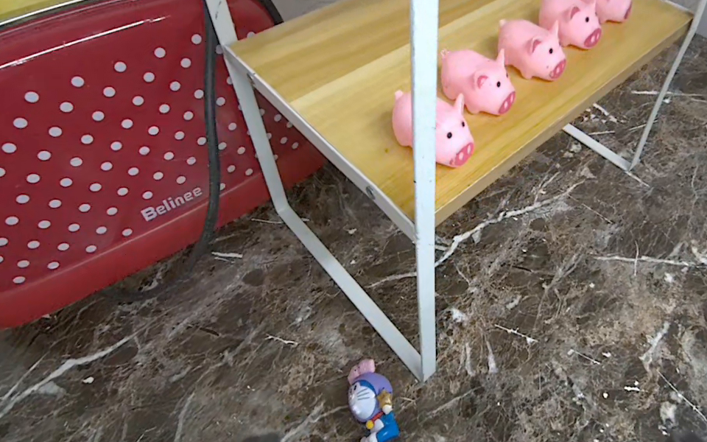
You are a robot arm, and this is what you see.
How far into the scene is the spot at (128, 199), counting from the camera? 409 millimetres
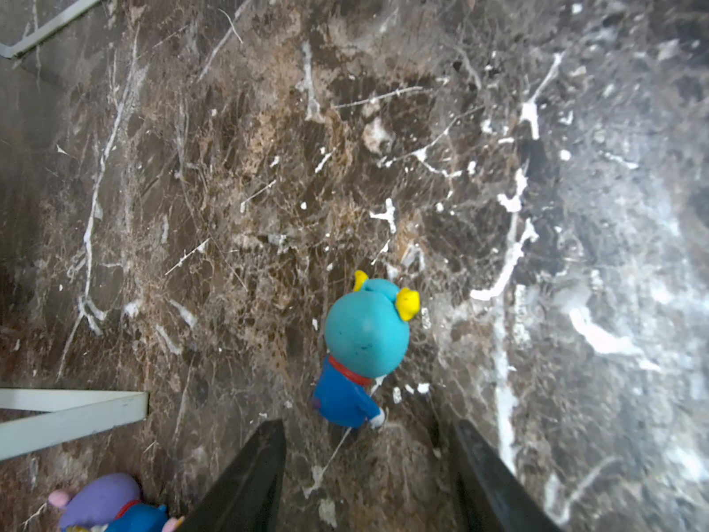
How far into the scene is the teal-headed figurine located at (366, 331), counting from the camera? 94 millimetres
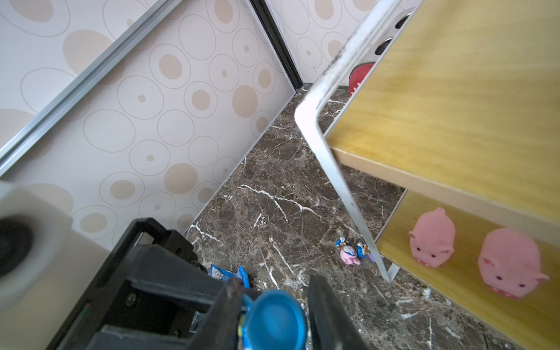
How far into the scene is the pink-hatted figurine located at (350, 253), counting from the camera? 361 millimetres
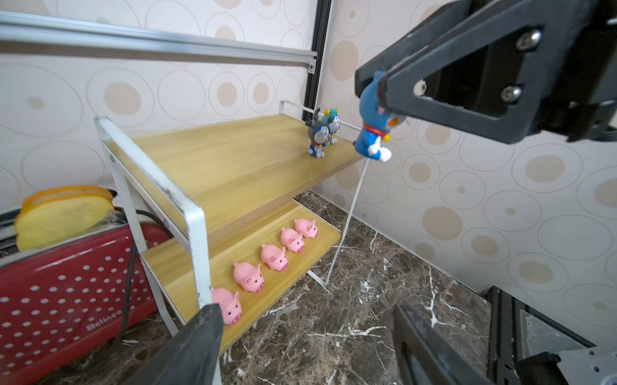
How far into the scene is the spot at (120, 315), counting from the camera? 369 millimetres
